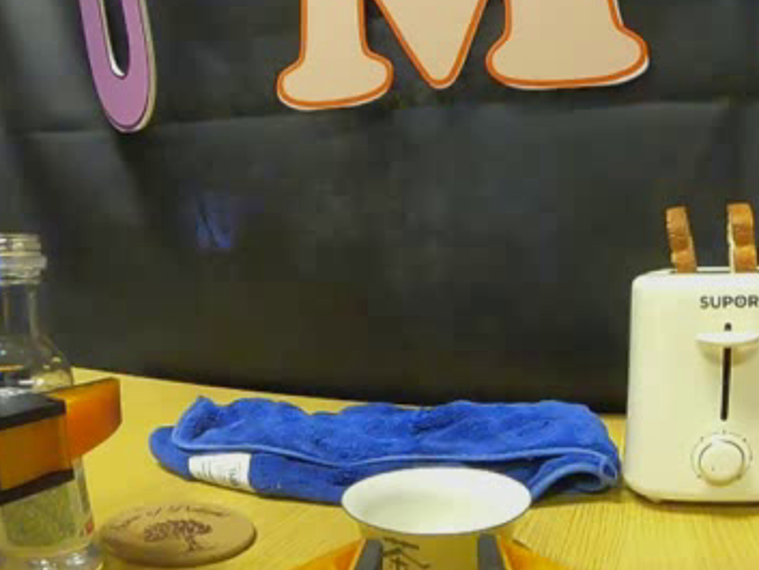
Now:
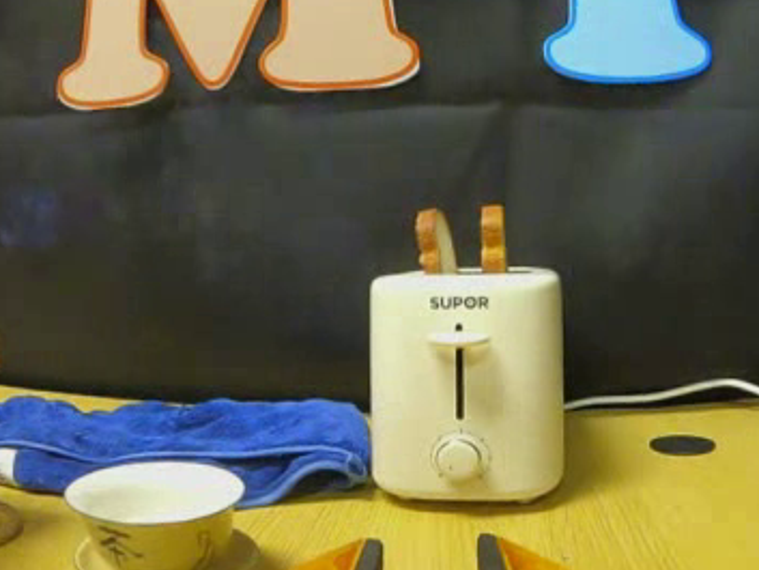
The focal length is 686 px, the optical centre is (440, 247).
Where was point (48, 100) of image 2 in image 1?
[266, 101]
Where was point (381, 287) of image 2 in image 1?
[642, 286]
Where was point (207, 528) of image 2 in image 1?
[490, 535]
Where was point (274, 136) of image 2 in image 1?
[502, 135]
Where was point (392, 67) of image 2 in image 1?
[621, 64]
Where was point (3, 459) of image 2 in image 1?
[235, 463]
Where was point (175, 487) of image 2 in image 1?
[458, 493]
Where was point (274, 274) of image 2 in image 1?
[508, 274]
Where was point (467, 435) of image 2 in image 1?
[730, 436]
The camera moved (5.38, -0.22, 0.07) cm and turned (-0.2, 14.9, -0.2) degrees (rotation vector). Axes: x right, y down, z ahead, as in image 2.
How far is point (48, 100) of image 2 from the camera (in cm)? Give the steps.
In image 1: (266, 101)
Lens distortion: too large to triangulate
Estimated depth ≈ 63.0 cm
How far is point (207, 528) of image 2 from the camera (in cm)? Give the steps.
In image 1: (490, 535)
Lens distortion: too large to triangulate
Estimated depth ≈ 26.8 cm
